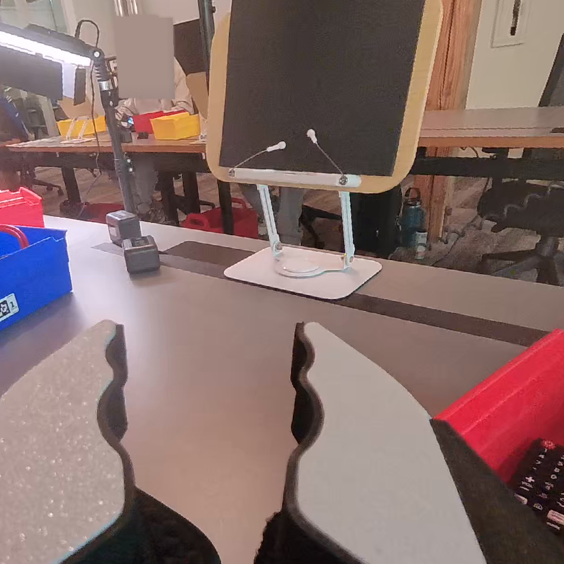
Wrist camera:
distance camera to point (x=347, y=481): 0.077 m
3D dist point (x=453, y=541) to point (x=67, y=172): 3.985 m
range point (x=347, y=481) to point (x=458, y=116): 2.470 m
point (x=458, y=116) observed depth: 2.339 m
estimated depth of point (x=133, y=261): 0.824 m
